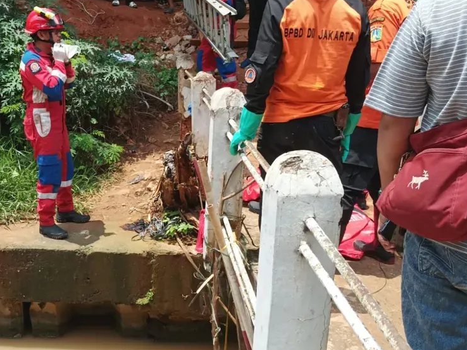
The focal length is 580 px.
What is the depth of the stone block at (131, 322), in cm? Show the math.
Endpoints: (116, 317), (148, 317)
Actual size ~ 27.9 cm
Apparent size = 148 - 116 = 32 px
Depth = focal length * actual size / apparent size = 580 * 27.9 / 32 = 505.7 cm
